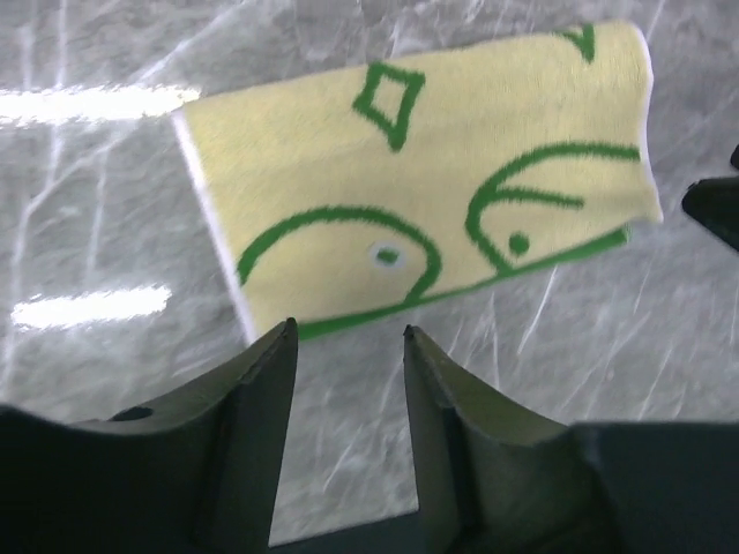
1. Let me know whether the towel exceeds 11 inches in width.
no
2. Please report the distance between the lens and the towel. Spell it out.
nine inches
